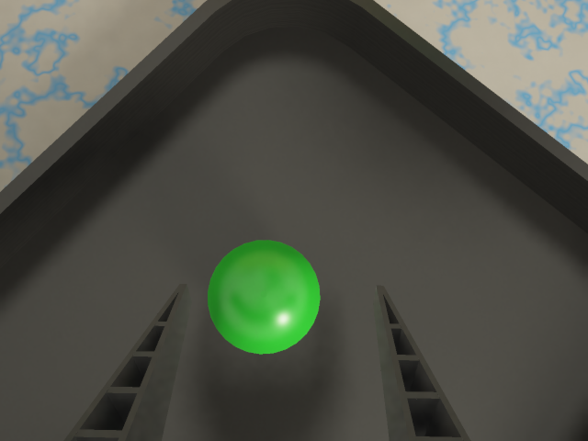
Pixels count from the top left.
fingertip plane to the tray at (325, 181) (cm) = 8.6
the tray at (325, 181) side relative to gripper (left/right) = right
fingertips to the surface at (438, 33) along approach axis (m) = 0.167
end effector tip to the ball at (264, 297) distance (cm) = 1.1
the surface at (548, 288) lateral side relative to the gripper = right
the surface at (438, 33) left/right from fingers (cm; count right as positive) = +8.8
